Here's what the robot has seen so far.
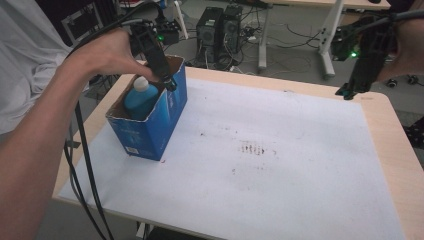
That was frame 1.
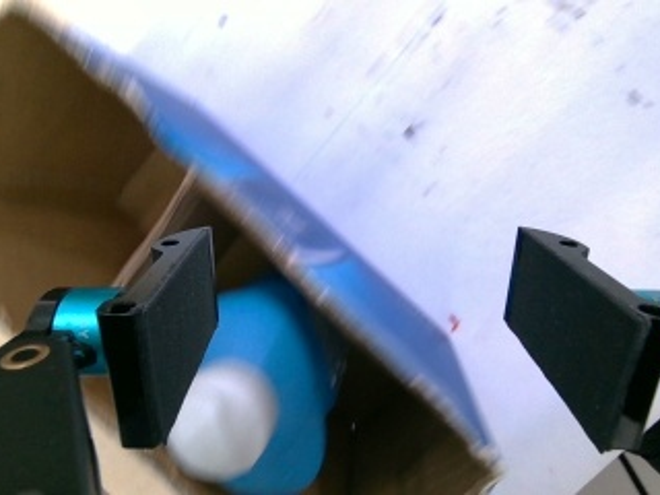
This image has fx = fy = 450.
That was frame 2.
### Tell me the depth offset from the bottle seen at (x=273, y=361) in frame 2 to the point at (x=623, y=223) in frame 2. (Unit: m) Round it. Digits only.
0.15

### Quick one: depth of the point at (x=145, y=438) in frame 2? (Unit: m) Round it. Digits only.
0.07

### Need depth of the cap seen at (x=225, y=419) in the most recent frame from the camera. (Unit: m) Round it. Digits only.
0.13

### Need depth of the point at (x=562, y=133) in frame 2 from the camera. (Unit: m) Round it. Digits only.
0.30

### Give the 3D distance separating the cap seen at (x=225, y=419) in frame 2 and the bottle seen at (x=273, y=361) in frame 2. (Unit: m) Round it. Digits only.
0.03

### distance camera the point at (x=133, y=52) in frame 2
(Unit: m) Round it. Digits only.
0.32

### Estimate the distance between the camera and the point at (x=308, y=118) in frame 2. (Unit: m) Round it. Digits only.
0.31

